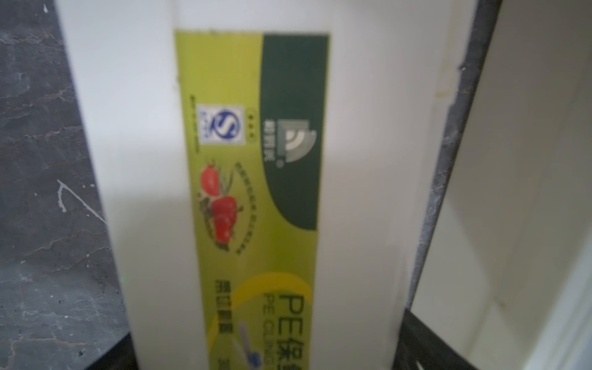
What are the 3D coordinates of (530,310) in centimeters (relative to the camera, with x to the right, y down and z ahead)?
(10.6, 5.1, 9.0)

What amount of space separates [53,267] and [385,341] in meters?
0.262

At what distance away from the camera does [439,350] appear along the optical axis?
6.3cm

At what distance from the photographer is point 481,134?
137 mm

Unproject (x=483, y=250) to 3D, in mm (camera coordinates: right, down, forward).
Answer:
(113, 35, 120)

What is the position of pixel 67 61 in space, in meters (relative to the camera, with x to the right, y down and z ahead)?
(-0.152, -0.080, 0.143)

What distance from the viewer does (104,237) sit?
17.1cm

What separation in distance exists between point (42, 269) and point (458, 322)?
0.324 m

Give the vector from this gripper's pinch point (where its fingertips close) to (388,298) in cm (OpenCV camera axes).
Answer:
(2.8, -2.0, -3.6)

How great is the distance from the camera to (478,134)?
5.44 inches

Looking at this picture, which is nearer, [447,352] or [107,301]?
[447,352]

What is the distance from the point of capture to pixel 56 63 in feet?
0.471

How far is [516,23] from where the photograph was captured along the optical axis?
0.126m

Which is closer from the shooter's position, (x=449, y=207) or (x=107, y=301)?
(x=449, y=207)

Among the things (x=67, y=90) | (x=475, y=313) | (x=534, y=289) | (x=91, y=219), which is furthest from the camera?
(x=91, y=219)

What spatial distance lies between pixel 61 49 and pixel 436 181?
0.898ft

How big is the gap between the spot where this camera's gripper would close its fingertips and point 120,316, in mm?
189

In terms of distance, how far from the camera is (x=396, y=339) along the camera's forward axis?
2.53 inches

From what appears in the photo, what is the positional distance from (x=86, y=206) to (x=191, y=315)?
172 millimetres

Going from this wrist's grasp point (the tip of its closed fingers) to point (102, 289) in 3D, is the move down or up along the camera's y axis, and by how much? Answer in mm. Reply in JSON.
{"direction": "down", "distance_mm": 35}

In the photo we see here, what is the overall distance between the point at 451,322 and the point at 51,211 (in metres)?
0.305

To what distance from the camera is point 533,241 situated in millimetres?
95

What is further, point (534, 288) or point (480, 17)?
point (480, 17)

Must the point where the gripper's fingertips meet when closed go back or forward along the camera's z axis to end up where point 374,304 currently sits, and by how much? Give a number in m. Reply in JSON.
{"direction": "back", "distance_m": 0.035}

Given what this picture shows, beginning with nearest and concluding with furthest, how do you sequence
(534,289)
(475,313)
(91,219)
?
1. (534,289)
2. (475,313)
3. (91,219)

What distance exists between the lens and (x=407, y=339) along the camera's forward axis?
68 mm

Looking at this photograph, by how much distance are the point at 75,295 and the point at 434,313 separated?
29.7cm
